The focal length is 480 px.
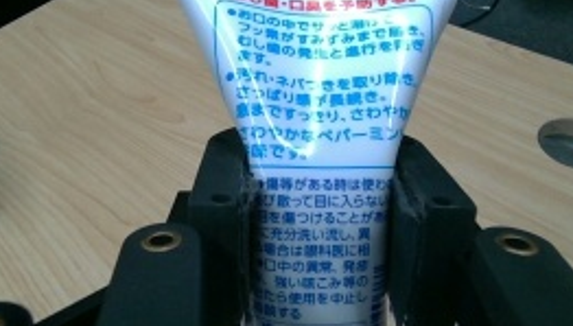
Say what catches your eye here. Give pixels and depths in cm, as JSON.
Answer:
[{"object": "toothpaste tube", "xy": [320, 108], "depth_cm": 8.6}]

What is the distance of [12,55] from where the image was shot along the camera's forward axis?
1.600ft

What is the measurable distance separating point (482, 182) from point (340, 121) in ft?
0.890

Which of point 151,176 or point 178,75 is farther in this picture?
point 178,75

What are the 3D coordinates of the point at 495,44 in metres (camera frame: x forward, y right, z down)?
(0.420, 0.184, -0.104)

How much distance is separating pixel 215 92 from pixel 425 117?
0.177 m

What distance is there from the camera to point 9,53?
1.607ft

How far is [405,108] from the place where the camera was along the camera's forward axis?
0.286 ft

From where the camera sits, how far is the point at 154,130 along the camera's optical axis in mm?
392

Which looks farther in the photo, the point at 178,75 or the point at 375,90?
the point at 178,75

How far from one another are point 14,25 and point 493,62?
0.507m

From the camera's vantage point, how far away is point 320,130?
86 millimetres

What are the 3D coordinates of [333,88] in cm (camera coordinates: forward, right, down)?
(8.6, 0.8, -1.3)

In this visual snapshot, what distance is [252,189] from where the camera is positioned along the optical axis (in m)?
0.087

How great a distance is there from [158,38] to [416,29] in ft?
1.434

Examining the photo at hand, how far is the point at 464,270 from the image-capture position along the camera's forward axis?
0.076 metres

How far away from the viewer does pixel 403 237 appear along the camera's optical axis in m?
0.083

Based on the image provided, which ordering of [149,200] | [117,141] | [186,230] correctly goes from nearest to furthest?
[186,230] < [149,200] < [117,141]
